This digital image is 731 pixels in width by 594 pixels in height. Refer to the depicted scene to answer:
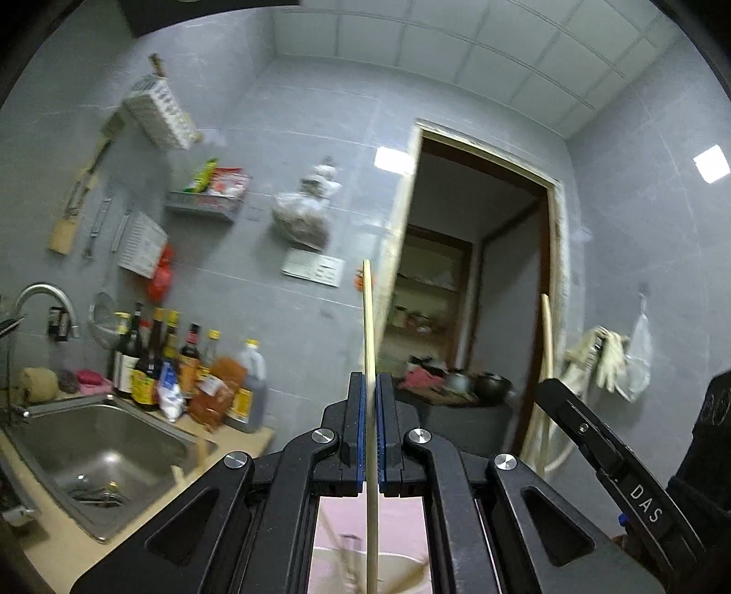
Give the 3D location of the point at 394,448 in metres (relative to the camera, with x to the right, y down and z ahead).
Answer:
(0.008, 0.042, 0.077)

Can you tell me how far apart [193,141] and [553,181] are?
1442mm

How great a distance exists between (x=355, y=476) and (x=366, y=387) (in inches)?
2.16

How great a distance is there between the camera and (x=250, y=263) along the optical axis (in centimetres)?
80.4

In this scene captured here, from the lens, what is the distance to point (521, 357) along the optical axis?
131.0cm

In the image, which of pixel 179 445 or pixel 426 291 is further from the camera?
pixel 426 291

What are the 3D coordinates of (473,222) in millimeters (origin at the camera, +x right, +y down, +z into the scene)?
(905, -732, 2183)

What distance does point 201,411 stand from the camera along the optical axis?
1.941ft

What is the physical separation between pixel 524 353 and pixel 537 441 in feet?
1.856

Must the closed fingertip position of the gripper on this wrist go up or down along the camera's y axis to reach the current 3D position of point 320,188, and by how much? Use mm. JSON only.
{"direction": "up", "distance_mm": 392}

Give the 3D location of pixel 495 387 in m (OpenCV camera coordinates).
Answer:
(0.654, 0.401, 1.288)

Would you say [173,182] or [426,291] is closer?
[173,182]

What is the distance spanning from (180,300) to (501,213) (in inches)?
79.76

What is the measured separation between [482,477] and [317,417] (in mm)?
778

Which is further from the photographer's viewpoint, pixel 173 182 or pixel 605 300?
pixel 605 300

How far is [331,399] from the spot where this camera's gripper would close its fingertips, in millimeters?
700

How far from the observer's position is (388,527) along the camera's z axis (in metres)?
0.369

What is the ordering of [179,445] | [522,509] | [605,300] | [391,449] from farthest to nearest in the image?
[605,300]
[179,445]
[391,449]
[522,509]

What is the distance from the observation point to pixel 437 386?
1.591 meters

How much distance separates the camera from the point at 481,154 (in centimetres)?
100.5

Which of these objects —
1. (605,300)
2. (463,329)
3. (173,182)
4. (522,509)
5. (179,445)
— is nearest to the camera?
(522,509)

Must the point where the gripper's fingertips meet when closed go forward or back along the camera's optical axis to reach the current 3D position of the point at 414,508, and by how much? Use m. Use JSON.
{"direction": "forward", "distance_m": 0.315}

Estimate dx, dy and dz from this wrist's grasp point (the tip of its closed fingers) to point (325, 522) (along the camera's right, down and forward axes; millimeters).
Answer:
(-67, 310, 223)

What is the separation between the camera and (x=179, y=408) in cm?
56.4

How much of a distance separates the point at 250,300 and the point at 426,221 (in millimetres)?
1779

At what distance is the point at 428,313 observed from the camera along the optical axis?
223.4cm

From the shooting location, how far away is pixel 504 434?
122.9 centimetres
